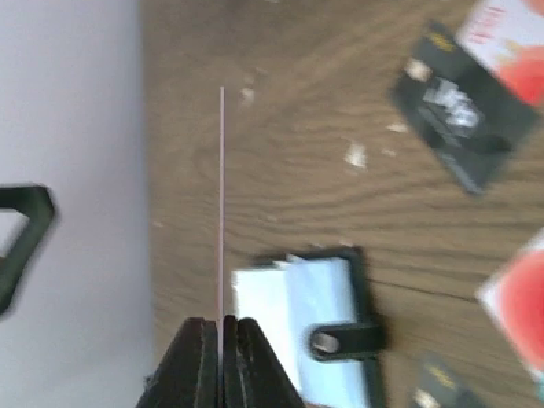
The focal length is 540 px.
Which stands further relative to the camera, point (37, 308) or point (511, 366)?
point (37, 308)

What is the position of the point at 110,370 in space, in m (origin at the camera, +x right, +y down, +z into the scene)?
(-0.250, 0.256, 0.827)

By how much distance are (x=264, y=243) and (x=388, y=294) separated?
15.5cm

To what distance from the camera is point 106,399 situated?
824mm

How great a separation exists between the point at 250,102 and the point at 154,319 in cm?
42.4

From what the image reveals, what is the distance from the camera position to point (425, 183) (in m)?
0.303

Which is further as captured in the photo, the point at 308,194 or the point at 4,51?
the point at 4,51

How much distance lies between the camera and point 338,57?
362 millimetres

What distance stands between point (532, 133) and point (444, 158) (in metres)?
0.051

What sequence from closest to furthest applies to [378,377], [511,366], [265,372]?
1. [265,372]
2. [511,366]
3. [378,377]

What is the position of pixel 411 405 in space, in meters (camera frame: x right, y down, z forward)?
(0.078, 0.114, 0.327)

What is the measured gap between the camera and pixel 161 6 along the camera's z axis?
693 mm

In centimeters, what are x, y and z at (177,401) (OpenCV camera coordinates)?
(-1.2, 2.4, 6.6)

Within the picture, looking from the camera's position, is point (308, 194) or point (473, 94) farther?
point (308, 194)

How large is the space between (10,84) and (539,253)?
29.31 inches

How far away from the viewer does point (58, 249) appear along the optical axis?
31.00 inches

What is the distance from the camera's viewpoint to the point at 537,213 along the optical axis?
0.247m

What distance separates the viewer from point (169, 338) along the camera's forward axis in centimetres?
72.3

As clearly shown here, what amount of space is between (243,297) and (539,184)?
267 millimetres

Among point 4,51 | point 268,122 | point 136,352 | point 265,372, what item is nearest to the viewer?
point 265,372

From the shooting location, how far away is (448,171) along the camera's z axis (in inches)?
11.33

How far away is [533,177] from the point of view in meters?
0.247

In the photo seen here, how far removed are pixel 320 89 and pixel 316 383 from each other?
0.203 m
